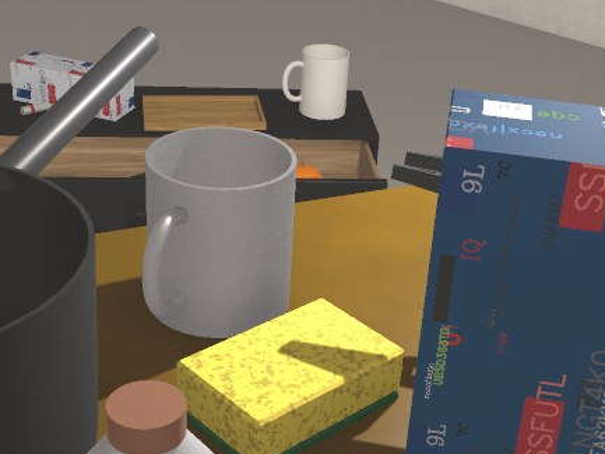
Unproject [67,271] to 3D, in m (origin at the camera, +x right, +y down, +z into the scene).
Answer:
(-0.127, 0.024, 0.599)

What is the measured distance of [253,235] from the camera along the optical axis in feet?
2.112

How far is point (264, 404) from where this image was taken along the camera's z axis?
0.559 meters

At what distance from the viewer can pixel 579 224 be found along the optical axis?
15.92 inches

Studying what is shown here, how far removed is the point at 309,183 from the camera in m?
1.765

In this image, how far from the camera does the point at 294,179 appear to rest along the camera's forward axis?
659mm

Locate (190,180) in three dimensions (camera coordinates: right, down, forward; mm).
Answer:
(-72, -30, 711)

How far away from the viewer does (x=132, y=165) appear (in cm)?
195.5

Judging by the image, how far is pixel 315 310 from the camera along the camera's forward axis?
639 millimetres

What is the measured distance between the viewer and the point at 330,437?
23.33 inches

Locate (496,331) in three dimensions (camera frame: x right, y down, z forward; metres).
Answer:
(0.078, 0.042, 0.432)

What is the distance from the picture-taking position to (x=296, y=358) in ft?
1.957
